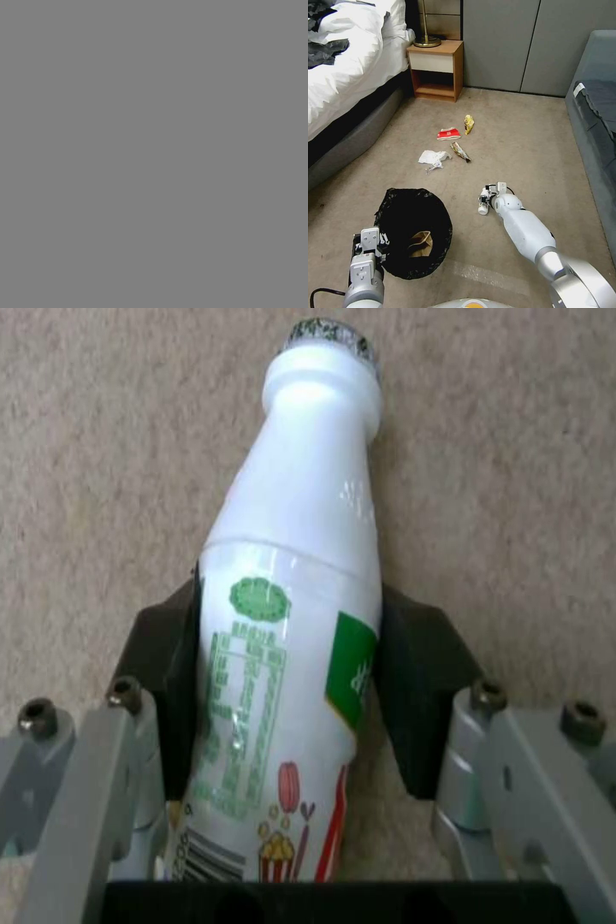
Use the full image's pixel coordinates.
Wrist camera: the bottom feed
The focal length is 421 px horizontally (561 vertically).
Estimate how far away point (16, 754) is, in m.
0.074
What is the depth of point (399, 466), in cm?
13.1
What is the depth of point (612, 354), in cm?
12.0
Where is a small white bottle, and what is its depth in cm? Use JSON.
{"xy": [287, 590], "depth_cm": 9.6}
